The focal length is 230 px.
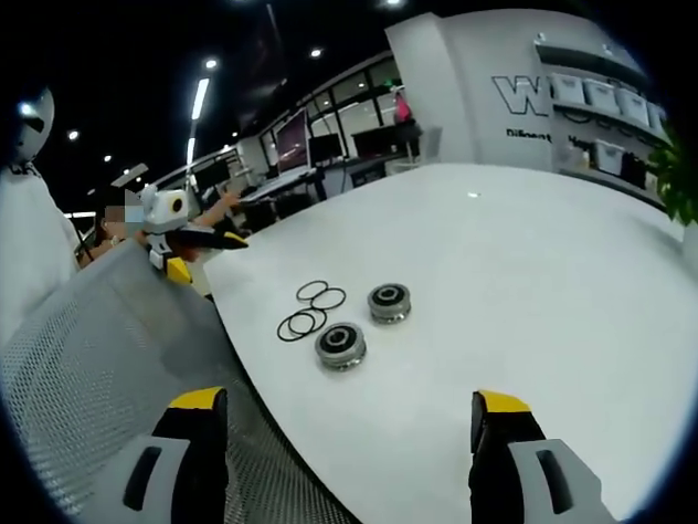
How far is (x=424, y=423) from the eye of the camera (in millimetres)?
119

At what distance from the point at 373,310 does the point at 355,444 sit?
12.1 cm

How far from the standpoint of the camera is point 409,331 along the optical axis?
19.7 cm

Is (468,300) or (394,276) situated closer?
(468,300)

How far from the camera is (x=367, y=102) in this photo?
3.328 metres

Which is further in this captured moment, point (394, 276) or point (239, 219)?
point (239, 219)

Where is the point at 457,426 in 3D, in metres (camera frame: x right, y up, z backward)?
(0.070, -0.103, -0.109)

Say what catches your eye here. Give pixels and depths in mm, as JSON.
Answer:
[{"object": "wheels", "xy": [341, 343], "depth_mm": 175}]

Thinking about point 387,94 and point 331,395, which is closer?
point 331,395

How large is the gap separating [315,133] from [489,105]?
11.825 ft

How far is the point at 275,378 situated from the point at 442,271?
21.7 cm

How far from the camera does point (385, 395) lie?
0.147 metres

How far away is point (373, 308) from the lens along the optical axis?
0.691ft

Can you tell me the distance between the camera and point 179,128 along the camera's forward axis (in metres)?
2.905

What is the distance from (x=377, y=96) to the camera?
10.368ft

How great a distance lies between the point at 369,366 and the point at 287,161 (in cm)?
93.1

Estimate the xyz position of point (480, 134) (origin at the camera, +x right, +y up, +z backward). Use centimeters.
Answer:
(131.7, 131.3, -182.9)

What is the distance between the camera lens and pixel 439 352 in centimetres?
16.8
